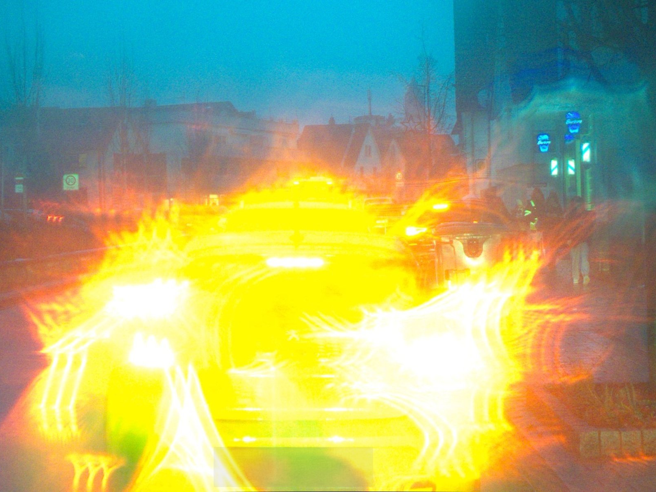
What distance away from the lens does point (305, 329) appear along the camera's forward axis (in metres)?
5.96

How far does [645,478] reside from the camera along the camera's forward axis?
8116 mm

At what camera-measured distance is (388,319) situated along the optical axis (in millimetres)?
6048

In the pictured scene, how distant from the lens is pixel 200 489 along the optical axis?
593cm

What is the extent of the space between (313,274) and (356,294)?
426mm

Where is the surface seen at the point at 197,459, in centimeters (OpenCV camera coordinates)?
(-55, 89, 589)

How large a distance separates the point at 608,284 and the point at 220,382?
2105 cm

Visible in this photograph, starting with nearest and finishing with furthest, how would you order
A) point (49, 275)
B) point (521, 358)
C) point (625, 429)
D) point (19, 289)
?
point (625, 429) → point (521, 358) → point (19, 289) → point (49, 275)

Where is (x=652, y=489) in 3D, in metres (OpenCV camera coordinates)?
(1.80, 1.34, 7.76)

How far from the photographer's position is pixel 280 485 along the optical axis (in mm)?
5856

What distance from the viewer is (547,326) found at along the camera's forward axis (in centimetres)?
1759

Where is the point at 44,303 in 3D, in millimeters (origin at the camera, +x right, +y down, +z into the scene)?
(-4666, 935, 23170)

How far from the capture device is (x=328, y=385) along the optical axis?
5924 millimetres

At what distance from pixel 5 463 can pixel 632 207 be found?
2173 cm

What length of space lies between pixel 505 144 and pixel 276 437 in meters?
57.0

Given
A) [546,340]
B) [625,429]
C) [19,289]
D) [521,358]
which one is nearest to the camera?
[625,429]

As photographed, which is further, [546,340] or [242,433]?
[546,340]

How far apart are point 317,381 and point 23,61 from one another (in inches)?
1034

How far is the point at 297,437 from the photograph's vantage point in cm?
592

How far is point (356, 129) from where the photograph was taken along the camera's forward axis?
5.91 metres

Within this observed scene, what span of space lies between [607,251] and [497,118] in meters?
36.3

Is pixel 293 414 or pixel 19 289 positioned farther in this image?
pixel 19 289

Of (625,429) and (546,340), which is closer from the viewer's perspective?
(625,429)
